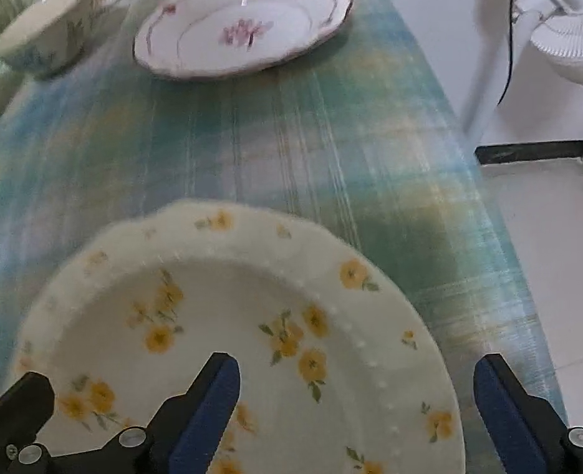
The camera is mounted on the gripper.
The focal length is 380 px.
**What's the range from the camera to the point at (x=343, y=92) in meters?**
Roughly 0.248 meters.

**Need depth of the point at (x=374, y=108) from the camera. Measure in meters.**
Maybe 0.238 meters.

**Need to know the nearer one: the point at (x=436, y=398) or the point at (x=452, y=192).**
the point at (x=436, y=398)

